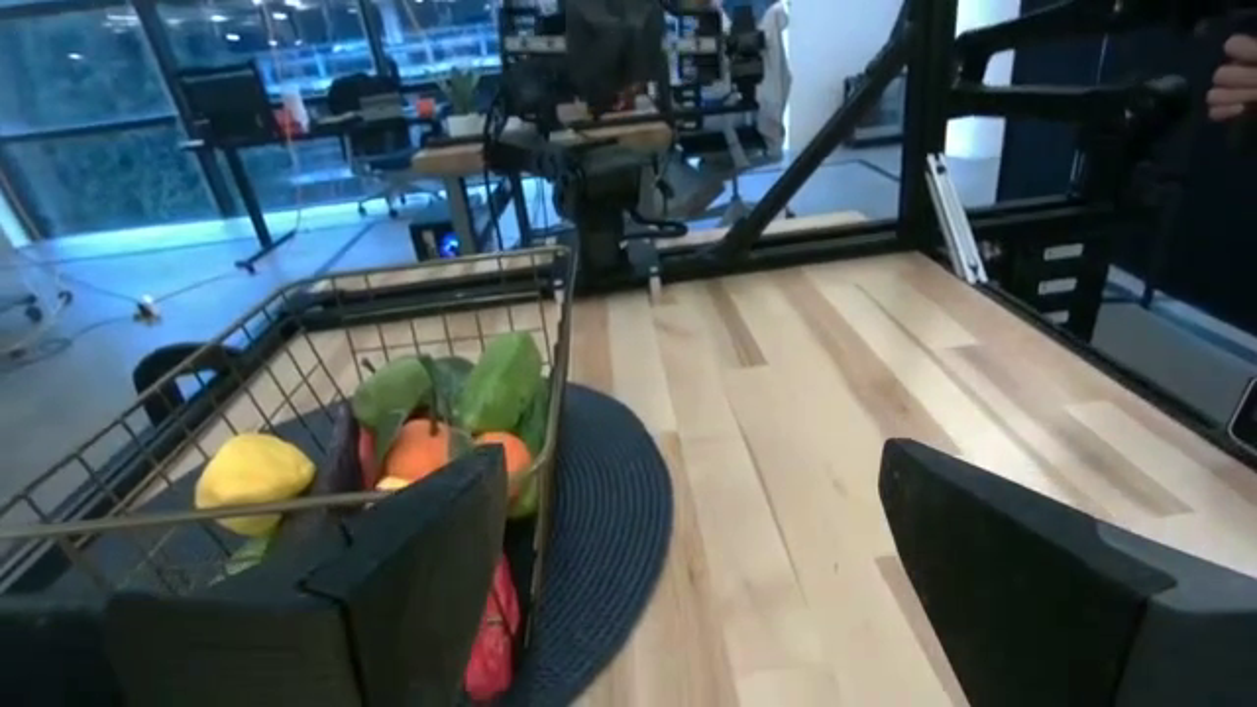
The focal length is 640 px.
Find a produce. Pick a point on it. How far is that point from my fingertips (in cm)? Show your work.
Where the fingertips would meet: pixel (693, 471), depth: about 11.0 cm
Produce: pixel (495, 395), depth: about 39.2 cm
Forward = object depth - fingertip depth = 39.2 - 11.0 = 28.2 cm
Right of the fingertips: about -9.5 cm
Down from the fingertips: about 0.3 cm
Total distance = sqrt(forward^2 + right^2 + down^2) = sqrt(28.2^2 + (-9.5)^2 + 0.3^2) = 29.8 cm
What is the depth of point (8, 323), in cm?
354.3
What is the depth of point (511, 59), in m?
0.519
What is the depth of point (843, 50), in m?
4.302
